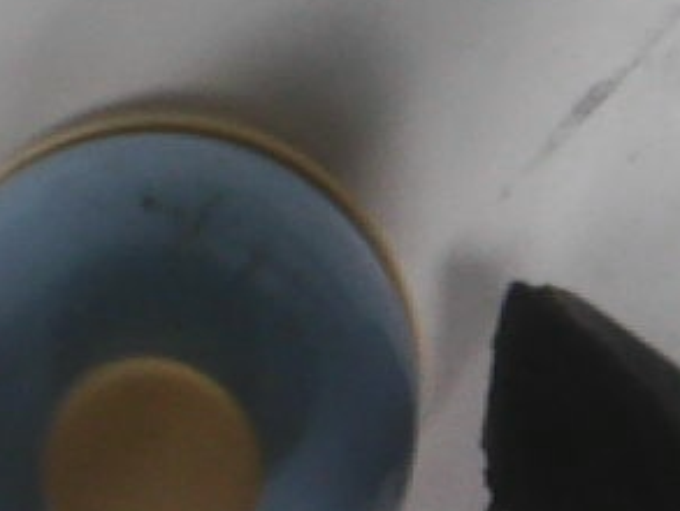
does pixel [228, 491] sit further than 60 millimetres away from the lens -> yes
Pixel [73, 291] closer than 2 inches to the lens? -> no
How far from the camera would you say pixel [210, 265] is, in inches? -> 4.2
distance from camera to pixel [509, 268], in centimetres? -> 14.9
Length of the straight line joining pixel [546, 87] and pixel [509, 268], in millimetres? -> 23
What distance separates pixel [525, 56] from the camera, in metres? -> 0.146
